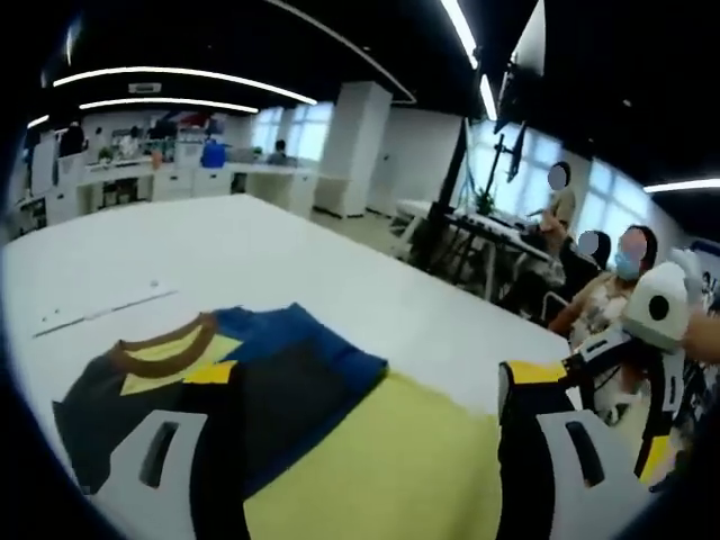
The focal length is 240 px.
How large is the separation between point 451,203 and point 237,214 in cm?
63.2

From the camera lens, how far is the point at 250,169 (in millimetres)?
2187

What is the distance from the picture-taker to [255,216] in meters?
0.624

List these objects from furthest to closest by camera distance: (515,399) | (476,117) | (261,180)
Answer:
(476,117)
(261,180)
(515,399)

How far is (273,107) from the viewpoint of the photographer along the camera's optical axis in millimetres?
4607

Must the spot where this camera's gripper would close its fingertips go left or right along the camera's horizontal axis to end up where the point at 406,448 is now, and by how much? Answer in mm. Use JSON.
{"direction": "right", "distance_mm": 33}

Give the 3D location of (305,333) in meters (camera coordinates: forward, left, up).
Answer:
(0.245, 0.070, -0.073)

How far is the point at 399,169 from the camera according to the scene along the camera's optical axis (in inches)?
171.24

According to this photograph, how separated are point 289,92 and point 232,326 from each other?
549.2 cm

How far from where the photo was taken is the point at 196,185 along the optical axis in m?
1.627

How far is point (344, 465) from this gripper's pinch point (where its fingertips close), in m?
0.098

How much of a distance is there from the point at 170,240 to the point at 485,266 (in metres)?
2.052

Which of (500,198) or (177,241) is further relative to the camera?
(500,198)

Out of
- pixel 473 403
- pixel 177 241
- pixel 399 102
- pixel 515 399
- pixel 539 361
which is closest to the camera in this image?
pixel 515 399

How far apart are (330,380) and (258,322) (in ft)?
0.364

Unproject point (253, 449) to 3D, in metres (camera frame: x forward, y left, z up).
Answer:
(0.118, 0.083, -0.131)

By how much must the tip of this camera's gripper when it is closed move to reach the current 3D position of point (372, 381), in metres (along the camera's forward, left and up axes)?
(0.089, -0.006, -0.062)

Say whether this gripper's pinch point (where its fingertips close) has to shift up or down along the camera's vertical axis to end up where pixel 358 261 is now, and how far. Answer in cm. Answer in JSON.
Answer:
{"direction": "up", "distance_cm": 6.0}

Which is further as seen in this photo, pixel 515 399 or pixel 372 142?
pixel 372 142

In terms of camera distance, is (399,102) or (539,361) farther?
(399,102)

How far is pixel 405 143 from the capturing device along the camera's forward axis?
4191mm

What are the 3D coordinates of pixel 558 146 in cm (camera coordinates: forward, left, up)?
(281.6, -333.1, 210.6)

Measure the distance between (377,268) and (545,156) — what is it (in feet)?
14.453

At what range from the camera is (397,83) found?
319.0 centimetres

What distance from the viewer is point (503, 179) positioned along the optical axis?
350.1 centimetres

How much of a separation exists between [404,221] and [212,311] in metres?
2.137

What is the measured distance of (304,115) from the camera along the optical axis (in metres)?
4.349
